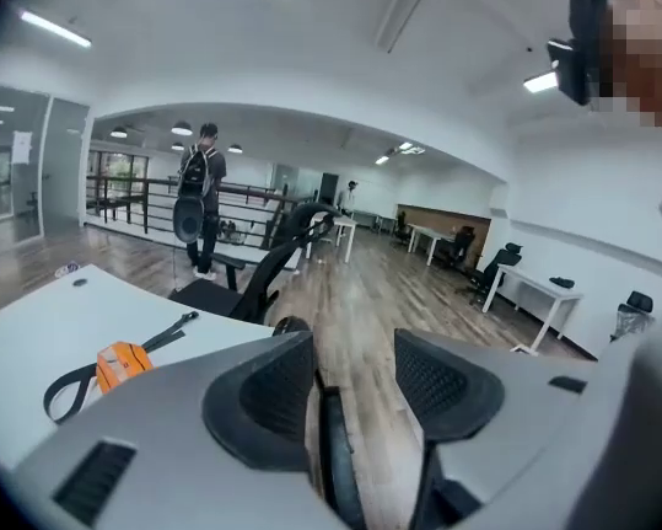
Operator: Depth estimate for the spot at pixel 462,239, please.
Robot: 3.37 meters, roughly.
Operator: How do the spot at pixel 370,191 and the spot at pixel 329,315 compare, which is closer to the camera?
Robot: The spot at pixel 329,315 is closer.
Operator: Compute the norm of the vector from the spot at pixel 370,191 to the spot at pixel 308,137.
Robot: That's roughly 2.60 meters.
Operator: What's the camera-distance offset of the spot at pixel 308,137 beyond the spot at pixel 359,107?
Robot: Depth difference is 3.05 meters.
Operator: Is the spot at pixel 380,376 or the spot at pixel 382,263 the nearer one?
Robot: The spot at pixel 380,376 is in front.
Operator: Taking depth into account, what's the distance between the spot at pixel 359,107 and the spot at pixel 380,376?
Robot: Roughly 2.90 meters.
